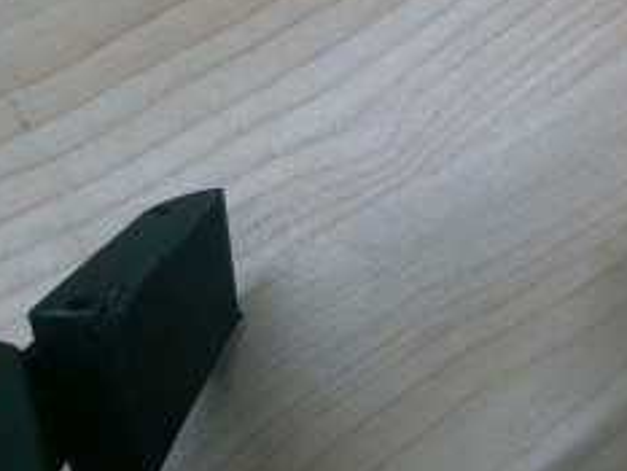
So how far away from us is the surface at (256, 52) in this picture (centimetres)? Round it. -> 13 cm from the camera.
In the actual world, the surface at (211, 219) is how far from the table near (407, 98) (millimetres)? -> ~53 mm
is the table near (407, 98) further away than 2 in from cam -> Yes
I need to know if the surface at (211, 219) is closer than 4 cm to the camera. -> No
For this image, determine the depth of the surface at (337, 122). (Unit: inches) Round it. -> Approximately 5 in.
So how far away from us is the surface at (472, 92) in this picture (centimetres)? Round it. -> I'd say 12 cm.
